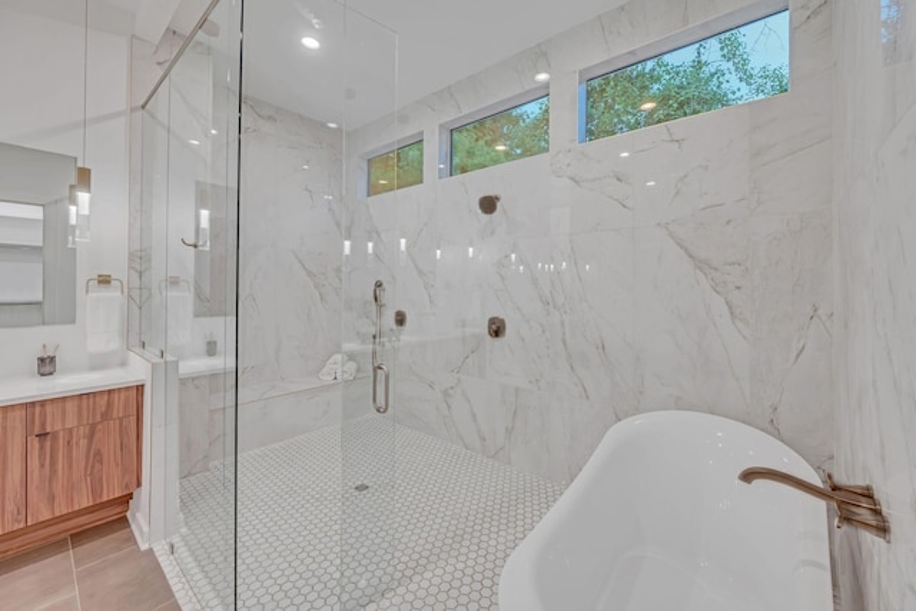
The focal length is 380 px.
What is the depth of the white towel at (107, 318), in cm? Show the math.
Edge pixels: (104, 291), (104, 353)
Actual size ≈ 37.9 cm
Size in the image = 353 − 291 = 62 px
Distance from the camera = focal length × actual size / size in the image = 380 × 37.9 / 62 = 232.3 cm
